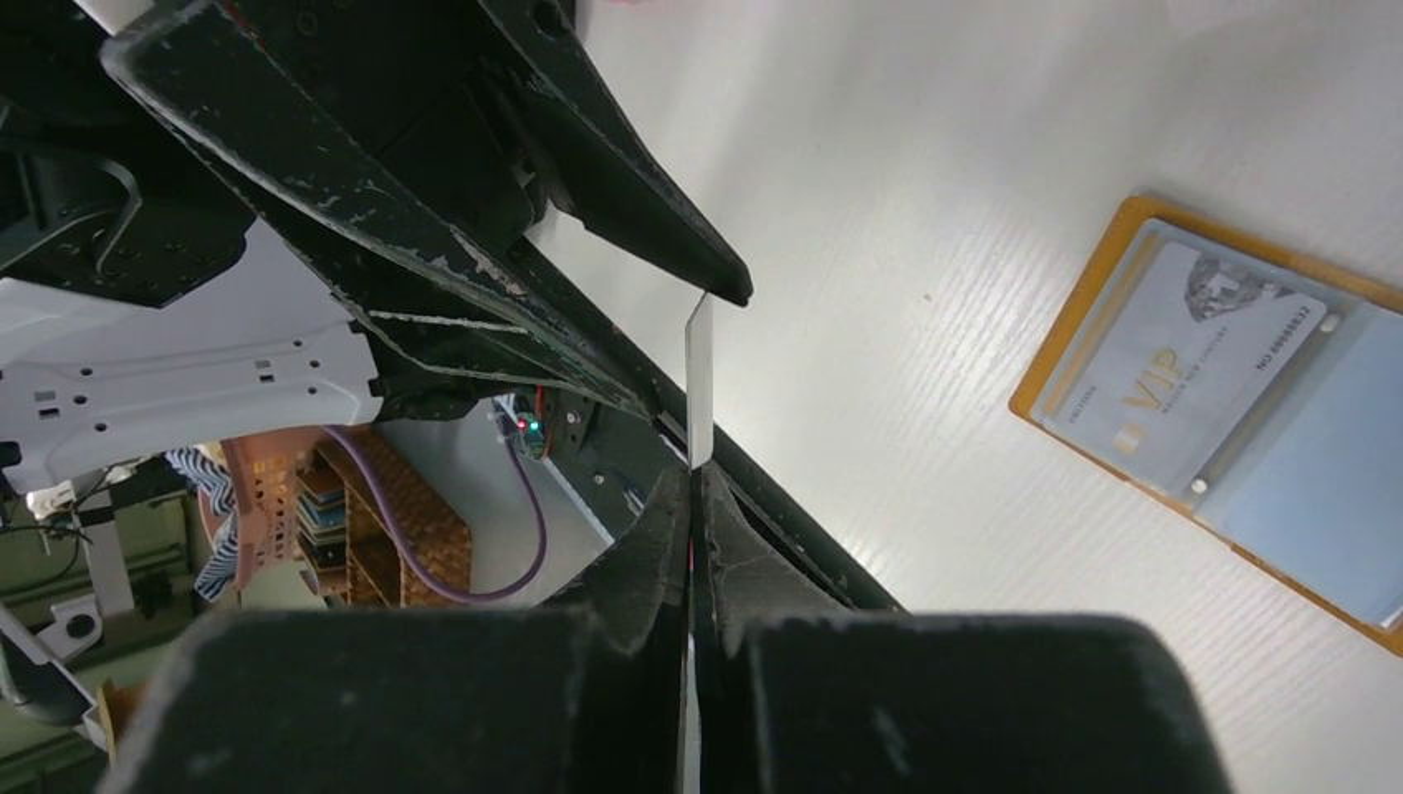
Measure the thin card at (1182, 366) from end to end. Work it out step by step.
Actual size ≈ 9.1 cm
Endpoints: (1113, 467), (1254, 264)
Size in pixels = √((1254 − 1113)² + (467 − 264)²) = 247 px
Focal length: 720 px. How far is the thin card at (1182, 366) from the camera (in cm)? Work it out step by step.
Distance = focal length × actual size ÷ size in pixels = 720 × 9.1 ÷ 247 = 26.5 cm
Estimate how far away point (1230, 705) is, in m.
0.29
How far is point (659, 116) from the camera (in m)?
0.46
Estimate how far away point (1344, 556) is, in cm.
25.1
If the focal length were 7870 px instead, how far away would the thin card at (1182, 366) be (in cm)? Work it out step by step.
Distance = focal length × actual size ÷ size in pixels = 7870 × 9.1 ÷ 247 = 289.9 cm
